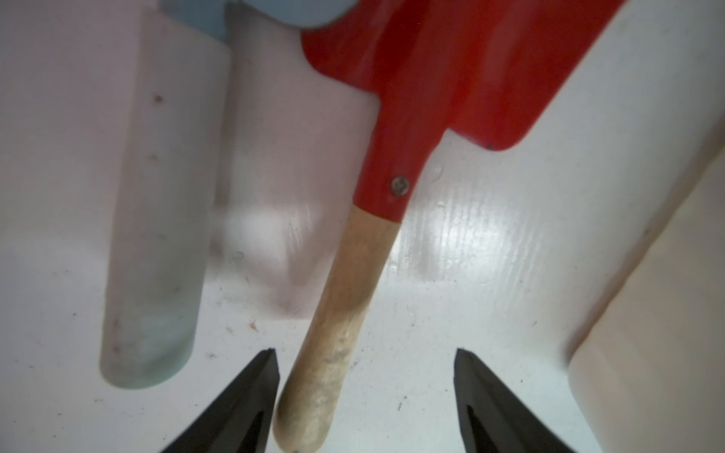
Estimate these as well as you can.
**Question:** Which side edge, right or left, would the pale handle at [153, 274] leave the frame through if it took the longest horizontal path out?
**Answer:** Right

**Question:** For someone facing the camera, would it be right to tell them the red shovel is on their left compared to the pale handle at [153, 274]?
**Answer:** Yes

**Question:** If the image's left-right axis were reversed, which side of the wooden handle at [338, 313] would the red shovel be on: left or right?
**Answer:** Left

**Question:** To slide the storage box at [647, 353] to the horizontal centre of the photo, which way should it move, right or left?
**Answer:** Left

